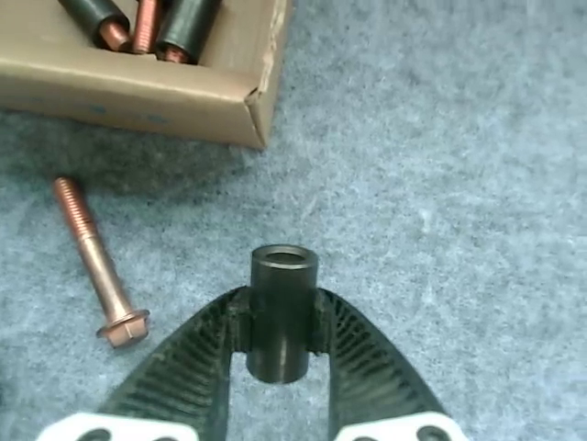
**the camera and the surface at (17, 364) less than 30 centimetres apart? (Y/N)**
Y

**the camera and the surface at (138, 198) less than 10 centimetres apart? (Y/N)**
N

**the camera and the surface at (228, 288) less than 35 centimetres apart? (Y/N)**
Y

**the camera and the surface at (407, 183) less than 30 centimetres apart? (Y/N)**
Y

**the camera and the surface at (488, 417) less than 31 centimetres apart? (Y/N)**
Y

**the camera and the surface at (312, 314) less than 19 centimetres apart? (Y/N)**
Y

